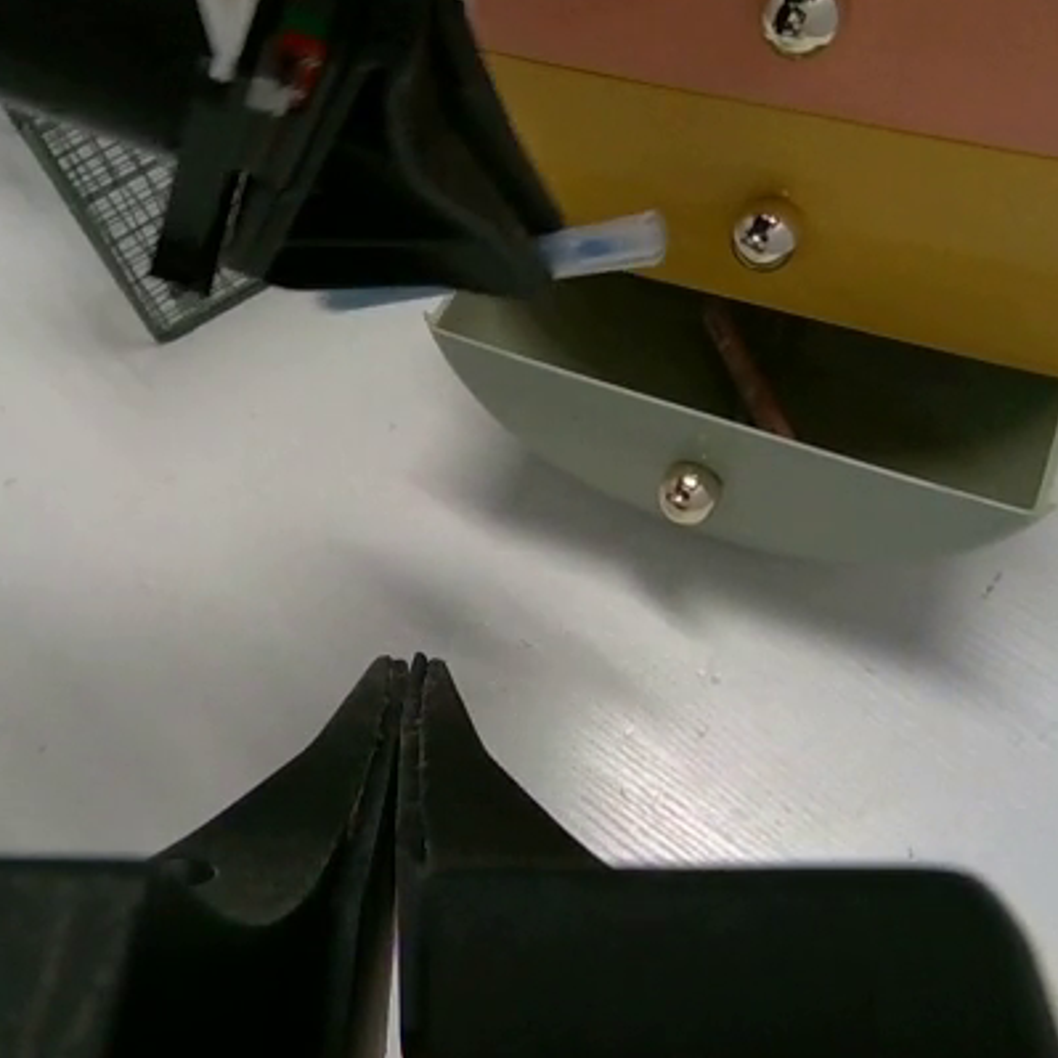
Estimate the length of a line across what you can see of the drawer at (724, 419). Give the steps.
True span ≈ 20.7 cm
Edges: (445, 352), (1048, 497)
Apparent span = sqrt((1048 - 445)^2 + (497 - 352)^2) = 620 px
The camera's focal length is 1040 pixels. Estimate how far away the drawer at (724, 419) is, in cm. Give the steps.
Distance from the camera = focal length * true span / apparent span = 1040 * 20.7 / 620 = 34.7 cm
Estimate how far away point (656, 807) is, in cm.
38.1
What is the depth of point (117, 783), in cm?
41.6
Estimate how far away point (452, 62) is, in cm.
22.2
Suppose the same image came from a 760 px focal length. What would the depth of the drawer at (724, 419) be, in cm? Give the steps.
Distance from the camera = focal length * true span / apparent span = 760 * 20.7 / 620 = 25.4 cm
